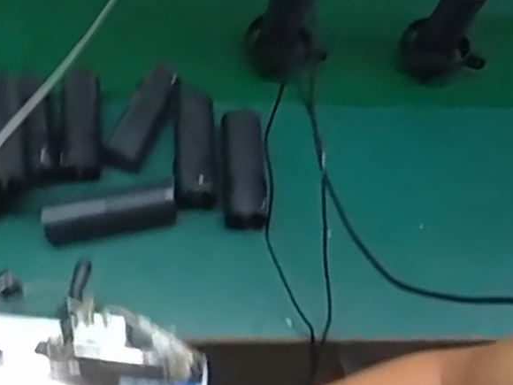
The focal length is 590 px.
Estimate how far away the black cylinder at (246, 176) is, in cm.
76.9
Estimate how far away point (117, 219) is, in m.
0.712
